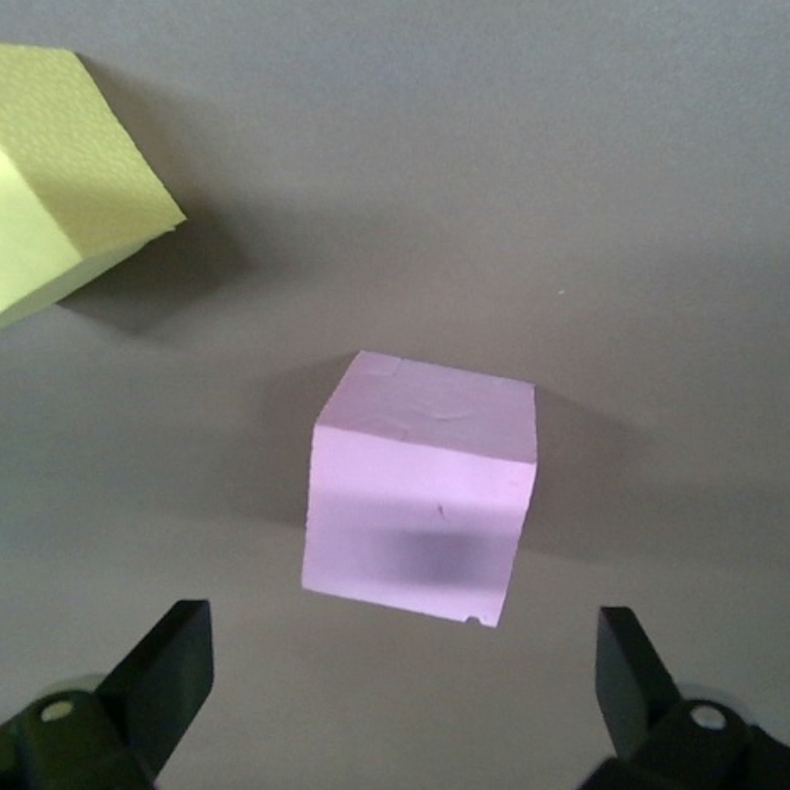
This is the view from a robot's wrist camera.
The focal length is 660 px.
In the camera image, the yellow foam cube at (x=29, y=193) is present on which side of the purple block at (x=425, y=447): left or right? Left
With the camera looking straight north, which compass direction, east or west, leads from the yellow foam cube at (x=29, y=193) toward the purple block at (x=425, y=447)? East
